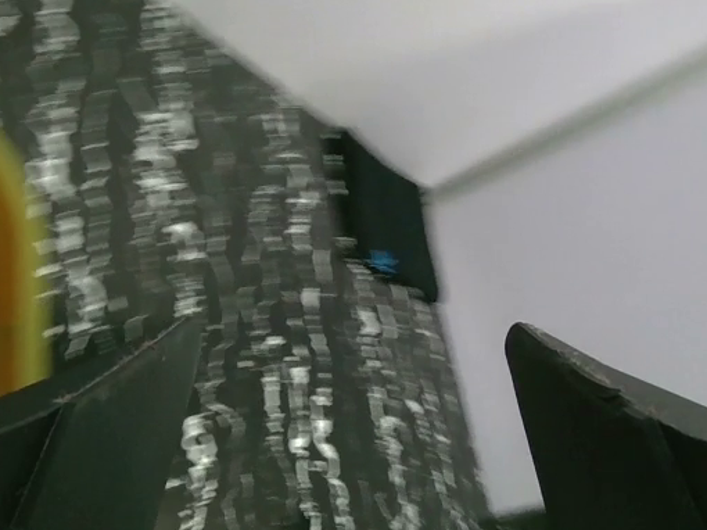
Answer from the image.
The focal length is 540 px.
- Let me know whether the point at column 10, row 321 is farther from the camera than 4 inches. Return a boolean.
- true
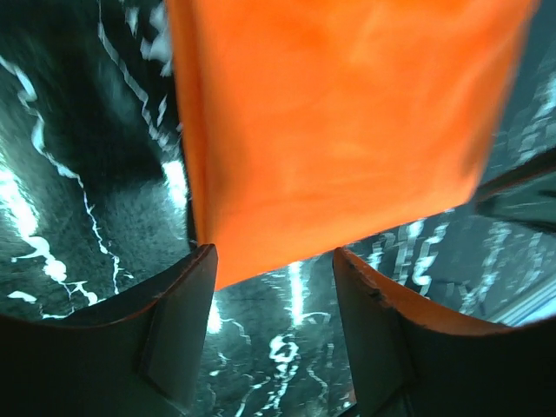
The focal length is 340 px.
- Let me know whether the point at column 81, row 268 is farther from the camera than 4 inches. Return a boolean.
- true
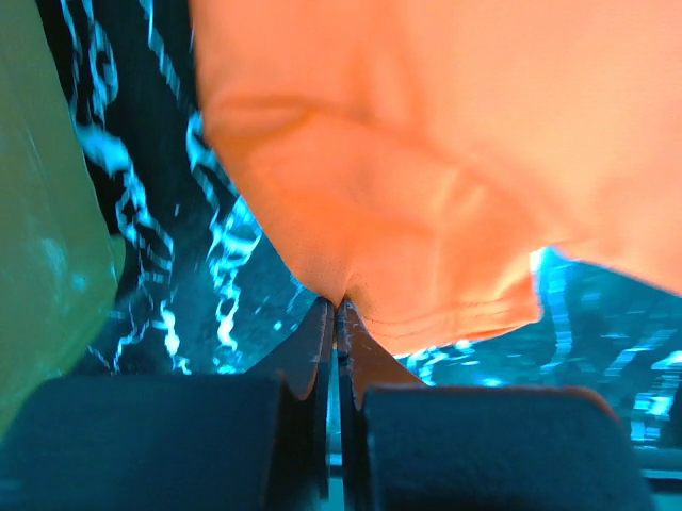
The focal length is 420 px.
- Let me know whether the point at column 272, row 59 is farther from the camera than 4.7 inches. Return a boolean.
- true
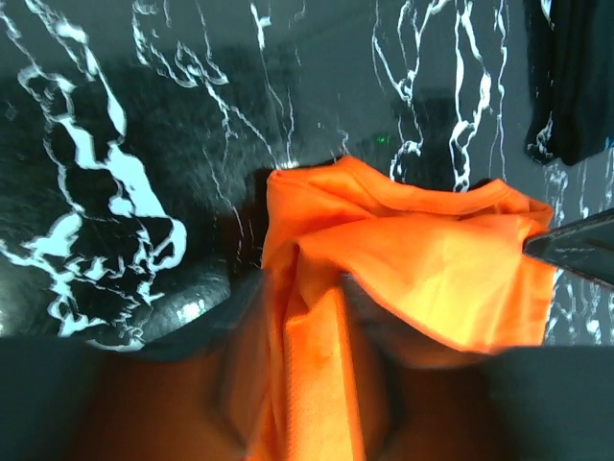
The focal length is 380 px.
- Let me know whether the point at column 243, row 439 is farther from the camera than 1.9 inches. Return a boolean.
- true
